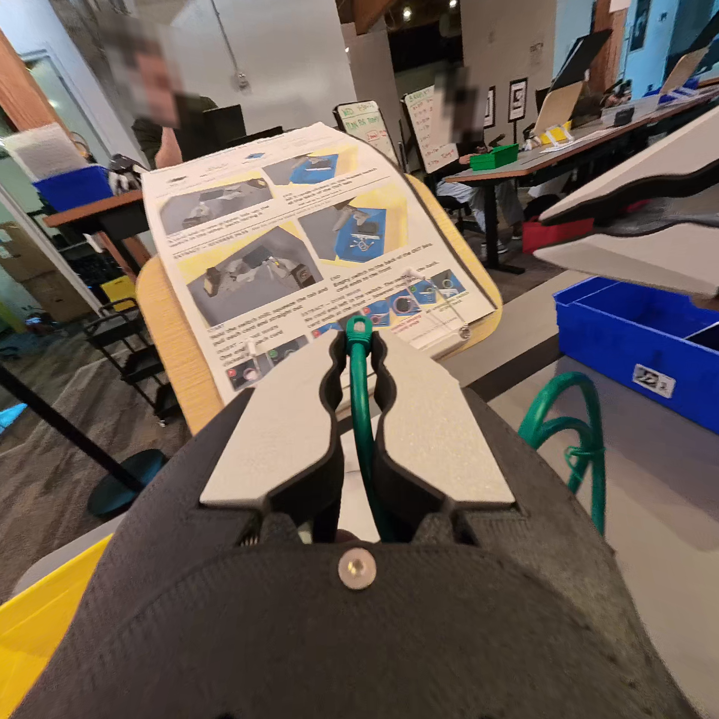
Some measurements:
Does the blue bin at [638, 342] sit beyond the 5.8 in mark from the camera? yes
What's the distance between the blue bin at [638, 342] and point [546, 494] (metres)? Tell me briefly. The estimated distance from point [546, 494] to the blue bin at [638, 342] is 0.409 m.
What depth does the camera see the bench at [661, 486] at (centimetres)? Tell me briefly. Looking through the camera, the bench at [661, 486] is about 29.9 cm away.
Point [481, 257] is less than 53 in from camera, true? no
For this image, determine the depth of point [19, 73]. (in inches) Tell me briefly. Relative to the camera, point [19, 73] sits at a depth of 61.2 in.
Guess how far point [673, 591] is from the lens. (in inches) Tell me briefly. The camera is separated from point [673, 591] by 9.4 in.
